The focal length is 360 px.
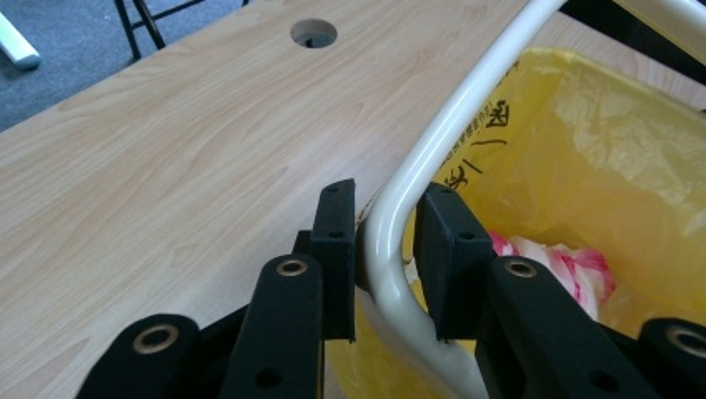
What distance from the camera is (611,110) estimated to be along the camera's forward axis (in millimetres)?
170

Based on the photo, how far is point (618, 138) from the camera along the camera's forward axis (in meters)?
0.173

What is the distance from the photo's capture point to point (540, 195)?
209mm

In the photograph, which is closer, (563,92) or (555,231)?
(563,92)

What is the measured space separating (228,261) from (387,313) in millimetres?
192

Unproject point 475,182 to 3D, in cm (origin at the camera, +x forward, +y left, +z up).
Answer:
(20.9, -7.1, 1.0)

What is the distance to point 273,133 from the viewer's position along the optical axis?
1.027ft

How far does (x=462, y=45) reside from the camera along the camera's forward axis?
38.9 centimetres

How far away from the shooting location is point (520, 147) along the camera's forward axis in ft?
0.651

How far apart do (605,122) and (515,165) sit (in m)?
0.047

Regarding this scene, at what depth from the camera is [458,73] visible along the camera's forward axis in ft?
1.203

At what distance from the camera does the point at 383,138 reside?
1.047 ft

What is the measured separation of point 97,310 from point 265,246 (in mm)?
113

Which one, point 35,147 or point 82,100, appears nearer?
point 35,147

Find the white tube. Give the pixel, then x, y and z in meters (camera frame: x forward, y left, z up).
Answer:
(392,233), at (0.094, -0.010, -0.009)

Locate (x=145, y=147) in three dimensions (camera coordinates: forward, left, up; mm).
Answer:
(297, 171, 44)

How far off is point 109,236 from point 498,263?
27.5 cm

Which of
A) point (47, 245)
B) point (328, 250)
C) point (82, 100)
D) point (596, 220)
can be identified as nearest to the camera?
point (328, 250)
